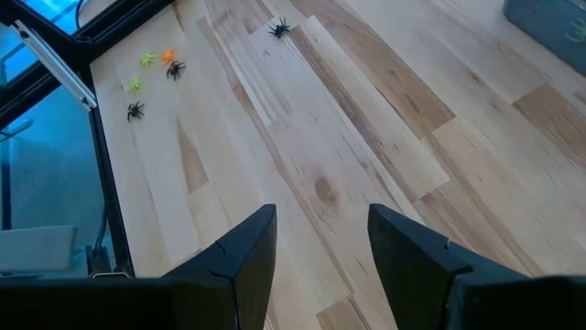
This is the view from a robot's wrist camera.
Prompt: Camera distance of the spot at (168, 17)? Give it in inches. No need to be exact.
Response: 20in

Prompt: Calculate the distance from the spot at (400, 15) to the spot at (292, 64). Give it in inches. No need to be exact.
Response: 6in

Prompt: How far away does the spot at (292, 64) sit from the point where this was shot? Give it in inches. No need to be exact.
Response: 15in

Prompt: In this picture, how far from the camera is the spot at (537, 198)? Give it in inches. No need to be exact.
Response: 10in

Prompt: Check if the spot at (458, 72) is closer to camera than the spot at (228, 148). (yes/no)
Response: Yes

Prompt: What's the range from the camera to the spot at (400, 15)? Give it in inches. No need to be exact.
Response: 14in

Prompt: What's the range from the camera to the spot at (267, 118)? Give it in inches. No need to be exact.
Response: 15in

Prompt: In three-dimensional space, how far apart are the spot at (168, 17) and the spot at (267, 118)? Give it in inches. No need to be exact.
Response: 12in

